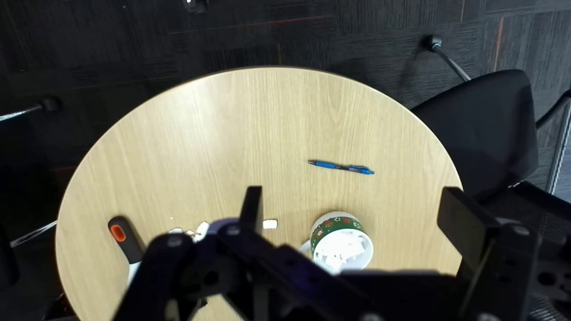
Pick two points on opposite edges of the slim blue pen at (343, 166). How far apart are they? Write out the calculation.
Actual size: about 14.0 cm
Edge pixels: (308, 161), (374, 171)
Size in pixels = sqrt((374 - 308)^2 + (171 - 161)^2) = 67 px
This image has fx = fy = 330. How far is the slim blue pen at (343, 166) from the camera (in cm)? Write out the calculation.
Depth = focal length * actual size / size in pixels = 330 * 14.0 / 67 = 69.0 cm
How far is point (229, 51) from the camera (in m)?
1.238
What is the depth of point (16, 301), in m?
1.597
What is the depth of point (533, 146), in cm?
98.6
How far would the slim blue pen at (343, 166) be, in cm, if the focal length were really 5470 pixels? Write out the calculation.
Depth = focal length * actual size / size in pixels = 5470 * 14.0 / 67 = 1143.0 cm
